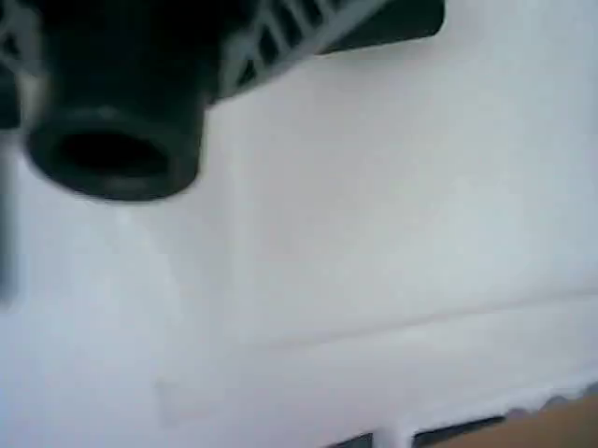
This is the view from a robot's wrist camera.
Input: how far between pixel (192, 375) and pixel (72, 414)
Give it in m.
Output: 0.085 metres
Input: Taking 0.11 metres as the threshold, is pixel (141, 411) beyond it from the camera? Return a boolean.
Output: true
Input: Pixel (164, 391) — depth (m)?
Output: 0.255 metres
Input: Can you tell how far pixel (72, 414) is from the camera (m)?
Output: 0.265 metres
